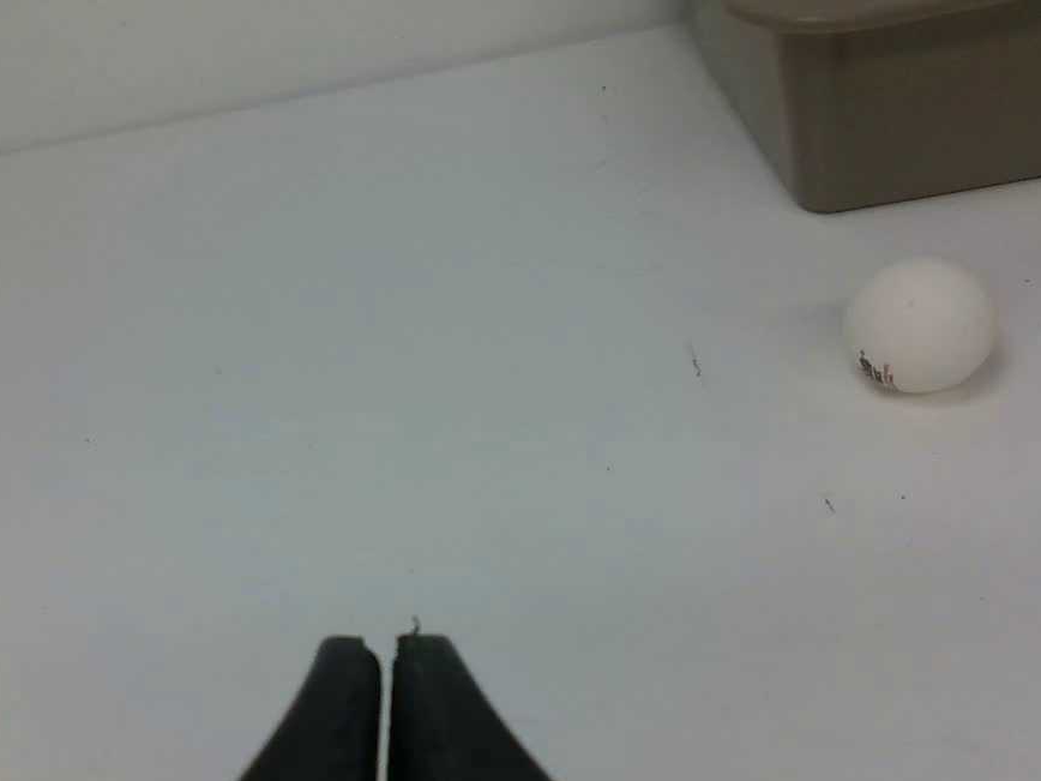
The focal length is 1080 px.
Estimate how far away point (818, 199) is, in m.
0.39
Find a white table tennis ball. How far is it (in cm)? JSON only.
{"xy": [918, 328], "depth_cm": 31.0}
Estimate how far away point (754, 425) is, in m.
0.33
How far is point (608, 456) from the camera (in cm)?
32.6
